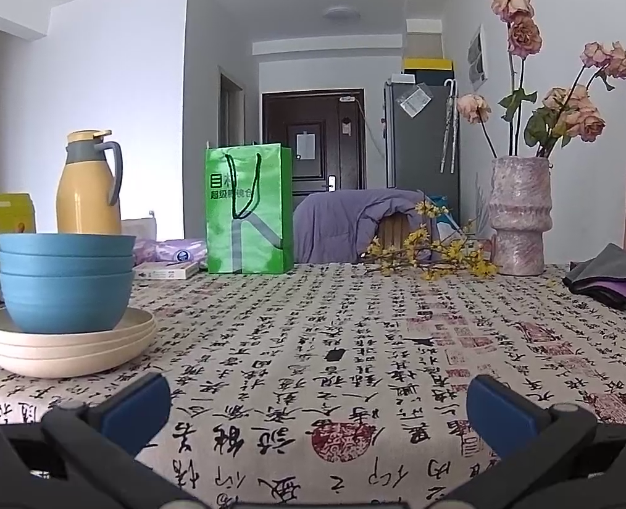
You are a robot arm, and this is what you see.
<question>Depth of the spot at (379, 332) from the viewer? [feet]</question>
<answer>Depth: 1.7 feet.</answer>
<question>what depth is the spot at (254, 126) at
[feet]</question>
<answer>16.6 feet, roughly.</answer>
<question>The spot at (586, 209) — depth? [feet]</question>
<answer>4.0 feet, roughly.</answer>
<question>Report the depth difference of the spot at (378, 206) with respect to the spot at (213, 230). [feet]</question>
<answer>Looks like 2.0 feet.</answer>
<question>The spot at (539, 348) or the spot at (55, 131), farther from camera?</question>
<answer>The spot at (55, 131) is more distant.</answer>
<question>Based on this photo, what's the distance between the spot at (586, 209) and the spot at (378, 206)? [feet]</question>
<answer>Roughly 2.3 feet in a straight line.</answer>
